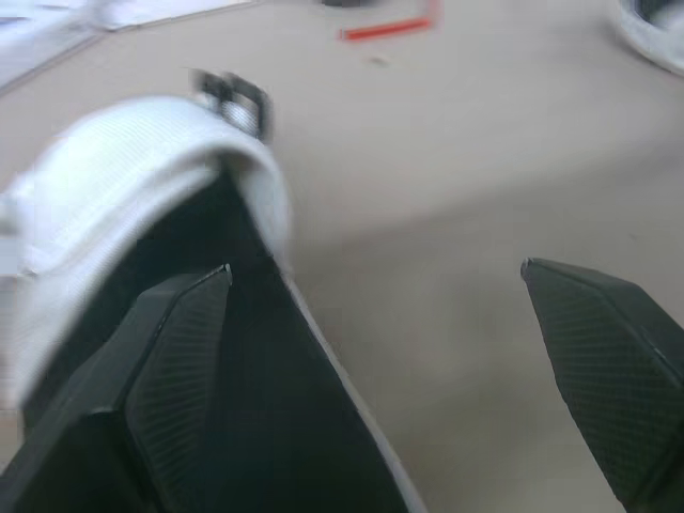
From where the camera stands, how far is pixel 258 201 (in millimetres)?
130

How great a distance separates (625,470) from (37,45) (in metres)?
0.421

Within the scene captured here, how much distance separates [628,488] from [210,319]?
0.259 ft

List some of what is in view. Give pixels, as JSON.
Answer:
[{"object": "footbed", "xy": [250, 385]}]

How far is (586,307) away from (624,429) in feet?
0.069

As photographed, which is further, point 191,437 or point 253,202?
point 253,202

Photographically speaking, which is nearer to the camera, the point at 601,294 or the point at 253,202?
the point at 601,294

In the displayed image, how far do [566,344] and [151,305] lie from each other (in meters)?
0.080

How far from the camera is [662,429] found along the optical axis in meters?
0.059

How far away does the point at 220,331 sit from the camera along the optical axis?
93 millimetres

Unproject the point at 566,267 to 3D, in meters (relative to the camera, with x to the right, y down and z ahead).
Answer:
(0.047, 0.003, 0.088)

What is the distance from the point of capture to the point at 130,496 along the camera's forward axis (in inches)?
2.31

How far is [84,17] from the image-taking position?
0.340 meters

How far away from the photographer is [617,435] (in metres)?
0.068

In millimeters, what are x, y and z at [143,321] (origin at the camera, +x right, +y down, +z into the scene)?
(-32, 11, 68)

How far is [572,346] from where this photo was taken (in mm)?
82

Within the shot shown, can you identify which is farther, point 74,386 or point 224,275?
point 224,275

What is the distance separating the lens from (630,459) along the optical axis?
6.5 centimetres
